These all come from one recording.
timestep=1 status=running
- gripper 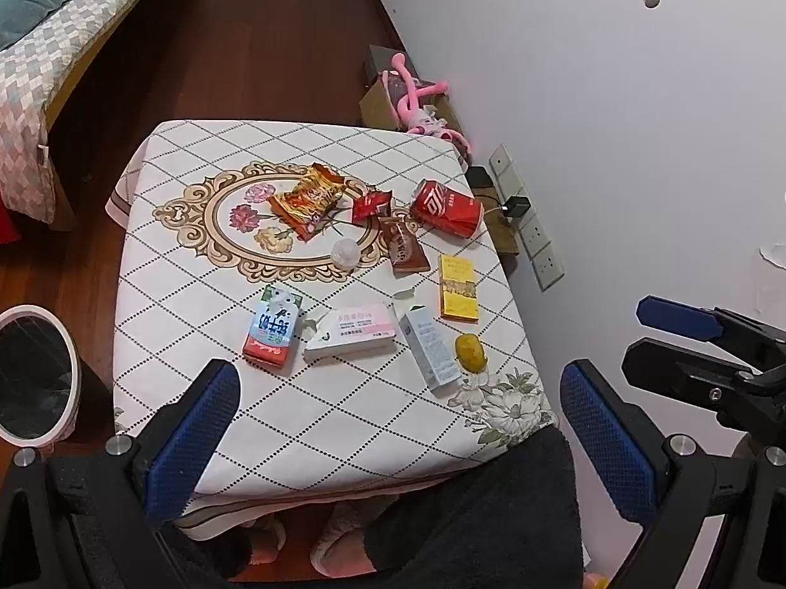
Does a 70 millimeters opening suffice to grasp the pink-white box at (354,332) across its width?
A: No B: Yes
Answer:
B: Yes
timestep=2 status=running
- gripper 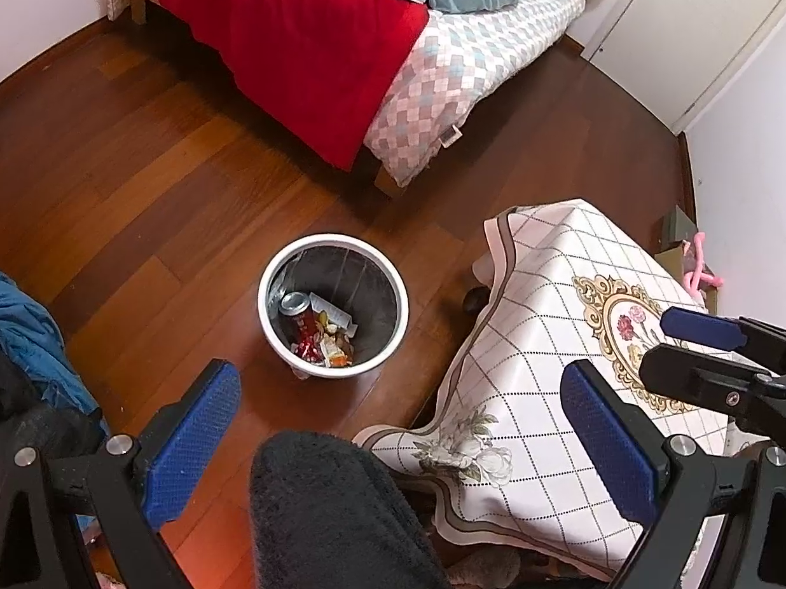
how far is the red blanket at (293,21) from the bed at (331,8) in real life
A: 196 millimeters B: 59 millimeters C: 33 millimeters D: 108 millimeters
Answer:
D: 108 millimeters
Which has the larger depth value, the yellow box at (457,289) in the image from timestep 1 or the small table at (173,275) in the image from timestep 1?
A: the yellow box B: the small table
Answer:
A: the yellow box
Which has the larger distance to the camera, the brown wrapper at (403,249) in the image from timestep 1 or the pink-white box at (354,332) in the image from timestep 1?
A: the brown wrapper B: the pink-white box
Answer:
A: the brown wrapper
